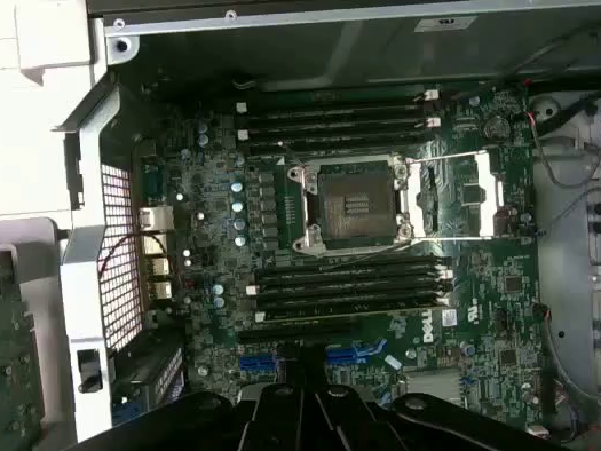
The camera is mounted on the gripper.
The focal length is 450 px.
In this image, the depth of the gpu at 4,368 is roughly 29.8 cm.
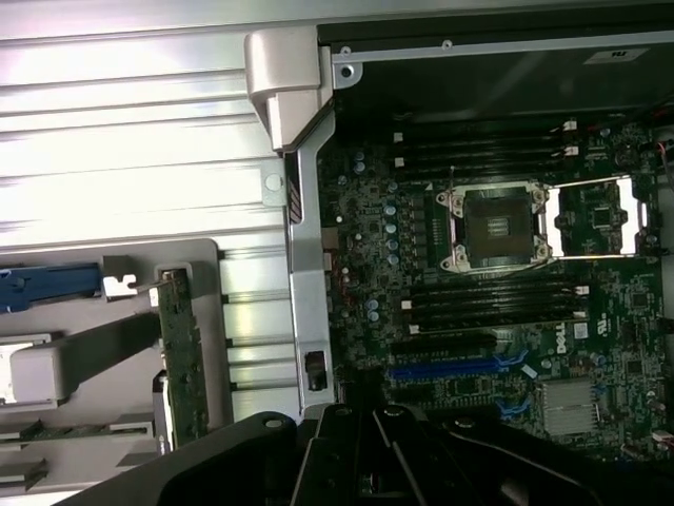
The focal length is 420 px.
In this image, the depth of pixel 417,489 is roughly 7.3 cm.
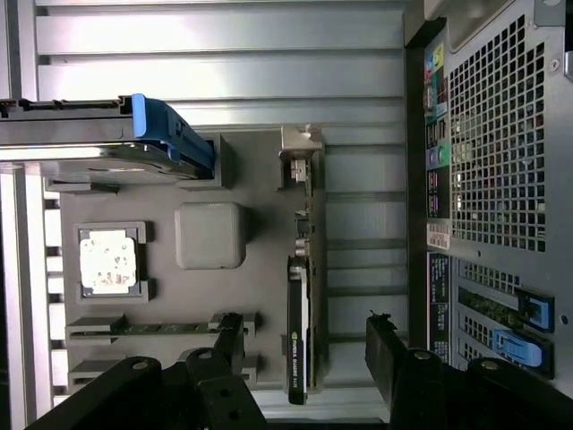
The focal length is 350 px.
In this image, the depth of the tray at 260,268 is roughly 29.5 cm.
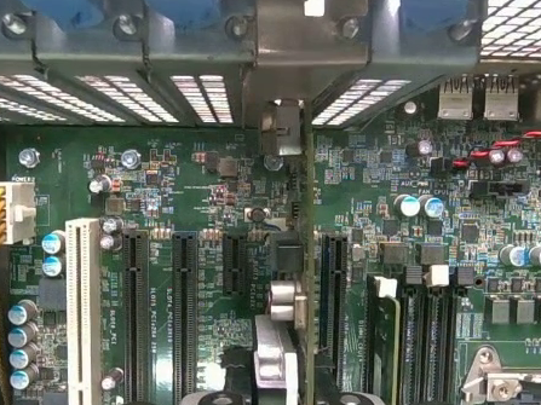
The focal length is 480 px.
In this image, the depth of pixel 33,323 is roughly 19.4 cm.
